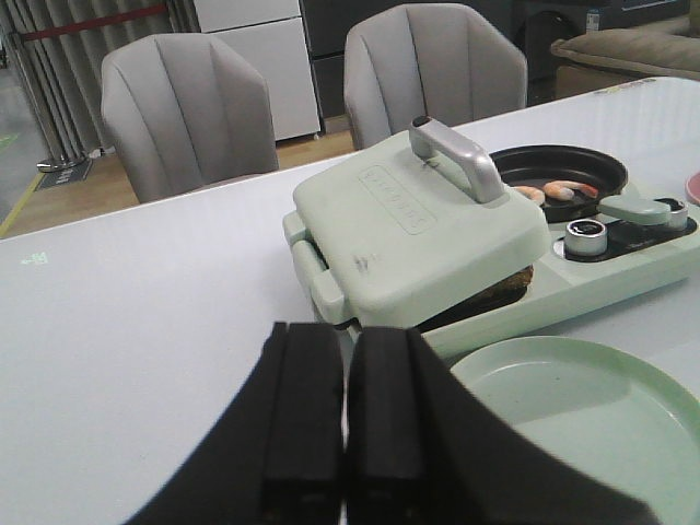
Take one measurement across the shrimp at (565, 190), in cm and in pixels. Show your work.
Physical size ~ 5.4 cm
Opposite edges: (544, 190), (597, 190)
Size in the image = 597 - 544 = 53 px
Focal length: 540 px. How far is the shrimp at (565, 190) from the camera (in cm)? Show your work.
Distance = focal length * physical size / size in the image = 540 * 5.4 / 53 = 55.0 cm
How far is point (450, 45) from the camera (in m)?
1.40
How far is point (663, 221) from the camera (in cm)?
43.6
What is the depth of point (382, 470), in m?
0.08
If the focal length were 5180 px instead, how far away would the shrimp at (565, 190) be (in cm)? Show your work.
Distance = focal length * physical size / size in the image = 5180 * 5.4 / 53 = 527.8 cm
